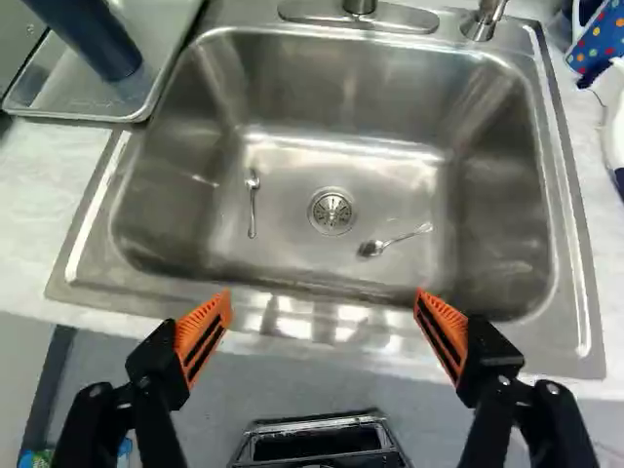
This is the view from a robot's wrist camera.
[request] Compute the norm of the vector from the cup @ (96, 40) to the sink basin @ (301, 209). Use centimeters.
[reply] 38.8 centimeters.
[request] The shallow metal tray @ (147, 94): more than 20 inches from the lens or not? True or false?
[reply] False.
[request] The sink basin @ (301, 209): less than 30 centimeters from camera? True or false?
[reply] False.
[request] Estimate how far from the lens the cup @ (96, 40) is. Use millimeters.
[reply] 287 millimeters.
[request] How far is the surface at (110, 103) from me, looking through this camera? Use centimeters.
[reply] 32.6 centimeters.
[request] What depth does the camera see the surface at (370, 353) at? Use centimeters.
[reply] 24.7 centimeters.
